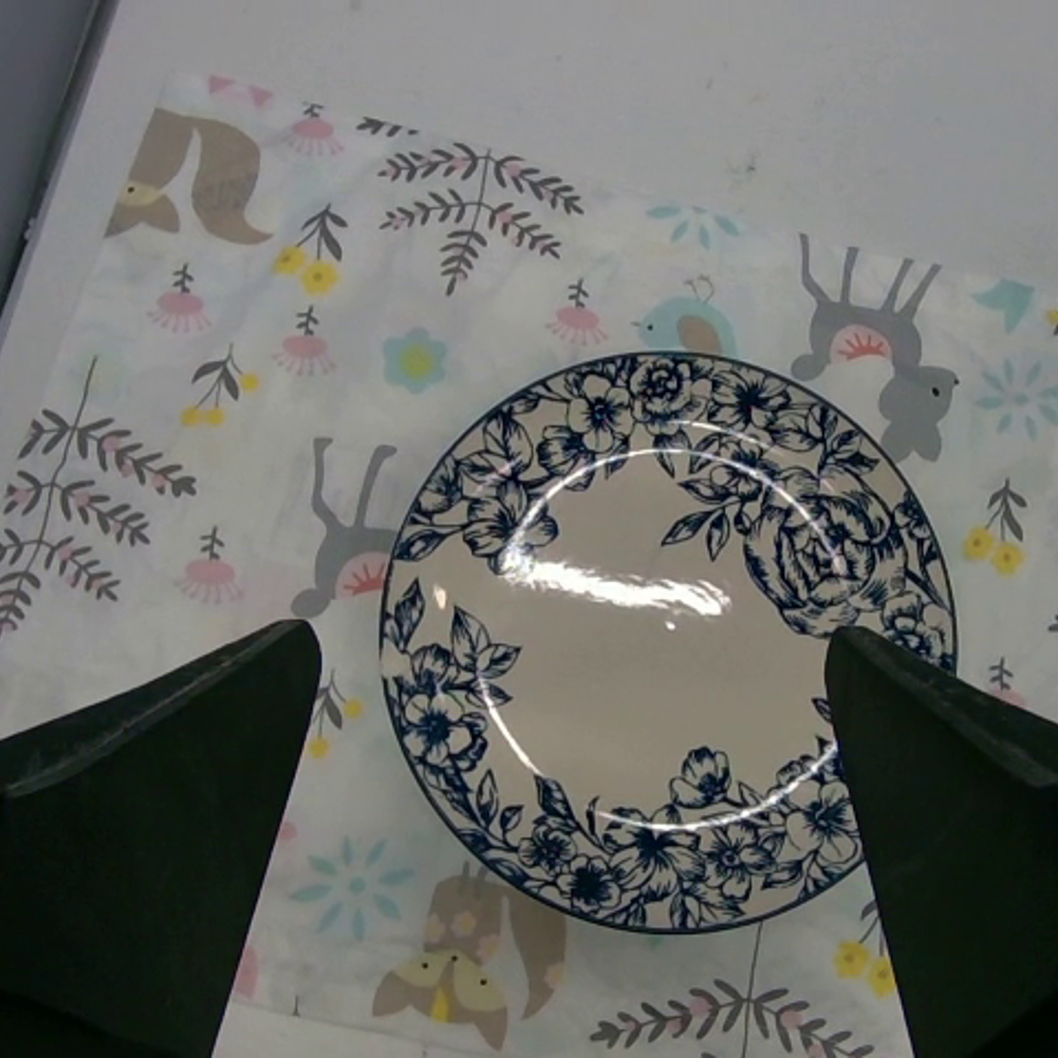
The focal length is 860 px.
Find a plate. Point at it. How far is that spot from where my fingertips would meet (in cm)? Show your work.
Where the fingertips would meet: at (571, 640), depth ≈ 14.9 cm
Plate: at (629, 560), depth ≈ 33.7 cm
Forward = object depth − fingertip depth = 33.7 − 14.9 = 18.8 cm
Right of the fingertips ≈ 1.6 cm
Down from the fingertips ≈ -1.0 cm
Total distance = √(forward² + right² + down²) = √(18.8² + 1.6² + (-1.0)²) = 18.9 cm
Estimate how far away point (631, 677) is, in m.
0.33
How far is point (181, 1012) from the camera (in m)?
0.10
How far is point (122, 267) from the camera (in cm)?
35.0
